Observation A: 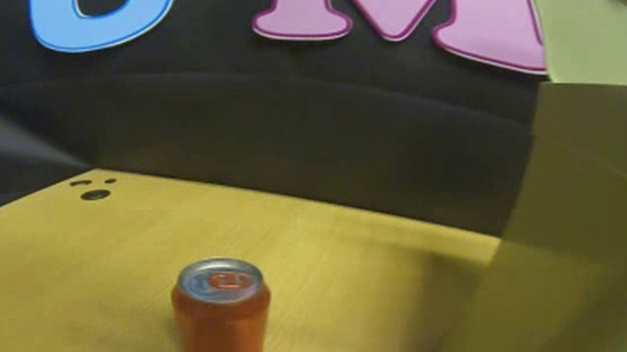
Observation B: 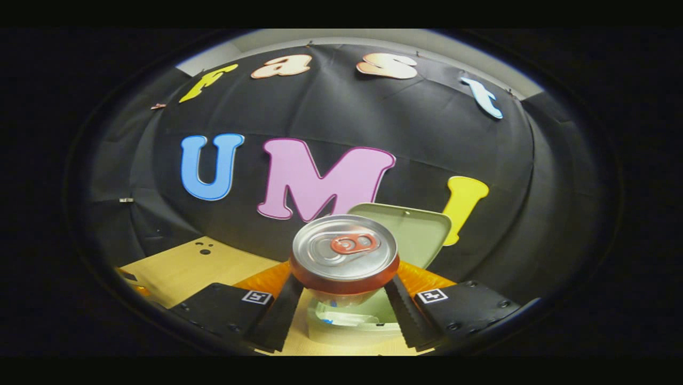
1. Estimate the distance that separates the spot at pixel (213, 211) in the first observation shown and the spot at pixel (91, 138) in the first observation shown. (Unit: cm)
30.7
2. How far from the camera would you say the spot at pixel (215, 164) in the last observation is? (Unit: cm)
45.6
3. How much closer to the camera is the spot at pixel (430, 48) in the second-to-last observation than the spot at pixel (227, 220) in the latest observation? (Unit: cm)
11.8
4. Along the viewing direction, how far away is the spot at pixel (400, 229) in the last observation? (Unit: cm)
27.2
